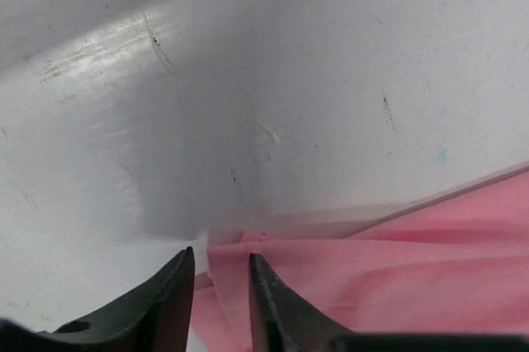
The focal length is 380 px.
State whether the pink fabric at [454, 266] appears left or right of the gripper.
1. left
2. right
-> 2. right
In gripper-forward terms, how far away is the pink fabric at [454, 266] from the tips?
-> 15 millimeters
